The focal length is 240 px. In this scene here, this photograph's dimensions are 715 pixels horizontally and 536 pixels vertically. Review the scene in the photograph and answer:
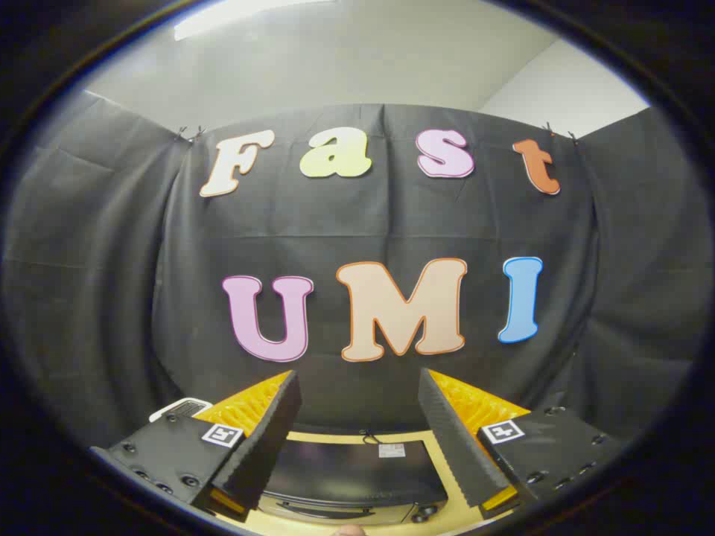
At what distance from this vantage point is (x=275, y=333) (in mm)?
655

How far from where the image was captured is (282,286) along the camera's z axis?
0.656 metres

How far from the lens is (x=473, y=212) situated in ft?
2.182

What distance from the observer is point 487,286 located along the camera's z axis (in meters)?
0.638

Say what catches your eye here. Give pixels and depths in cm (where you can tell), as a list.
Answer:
- toaster oven (351, 469)
- small square black-and-white marker (222, 435): 5.5 cm
- bright light strip (240, 15)

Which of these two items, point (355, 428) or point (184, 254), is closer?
point (355, 428)

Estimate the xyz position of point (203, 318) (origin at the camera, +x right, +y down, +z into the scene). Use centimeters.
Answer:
(-50.8, 18.3, 67.4)

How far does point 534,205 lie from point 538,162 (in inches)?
10.17

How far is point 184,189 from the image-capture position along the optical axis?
0.738 meters

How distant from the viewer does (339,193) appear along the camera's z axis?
0.697 meters

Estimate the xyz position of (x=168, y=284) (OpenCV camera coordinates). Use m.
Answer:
(-0.688, 0.060, 0.692)

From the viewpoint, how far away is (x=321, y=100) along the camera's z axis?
886 millimetres

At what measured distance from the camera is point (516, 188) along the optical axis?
26.44 inches

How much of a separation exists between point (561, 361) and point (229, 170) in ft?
4.877

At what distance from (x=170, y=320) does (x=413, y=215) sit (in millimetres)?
923

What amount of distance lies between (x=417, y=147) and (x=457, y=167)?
0.153 metres
